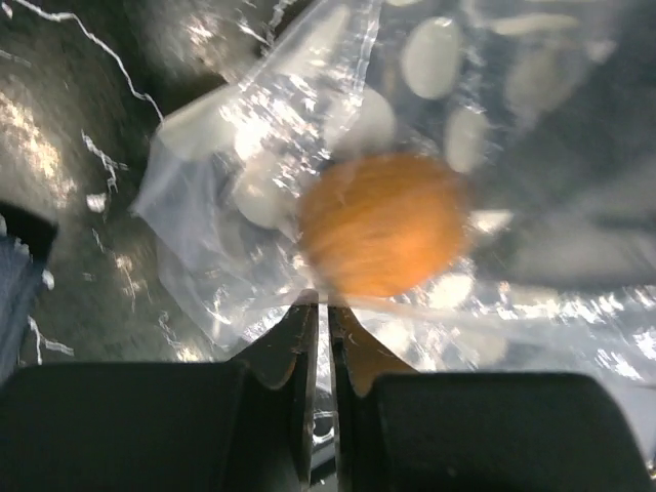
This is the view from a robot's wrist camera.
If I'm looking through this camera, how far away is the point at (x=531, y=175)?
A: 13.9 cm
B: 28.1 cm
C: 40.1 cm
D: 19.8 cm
D
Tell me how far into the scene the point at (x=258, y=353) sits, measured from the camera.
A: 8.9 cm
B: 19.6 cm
A
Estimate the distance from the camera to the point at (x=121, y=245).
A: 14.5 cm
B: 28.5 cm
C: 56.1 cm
A
